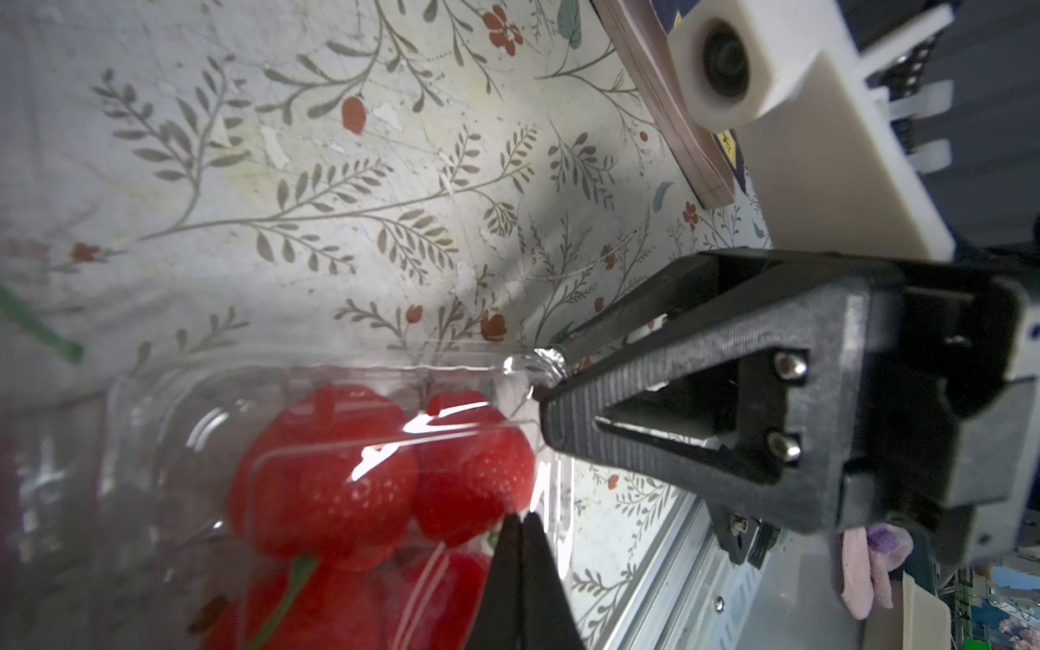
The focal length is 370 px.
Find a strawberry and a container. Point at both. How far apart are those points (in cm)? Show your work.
Strawberry: at (474, 470), depth ≈ 9.6 cm
Container: at (377, 475), depth ≈ 8.4 cm
Difference across the image ≈ 2.1 cm
Depth difference = 9.6 − 8.4 = 1.2 cm
Total distance = √(difference across the image² + depth difference²) = √(2.1² + 1.2²) = 2.4 cm
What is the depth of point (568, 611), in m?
0.064
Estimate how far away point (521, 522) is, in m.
0.089
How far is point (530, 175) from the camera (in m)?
0.158
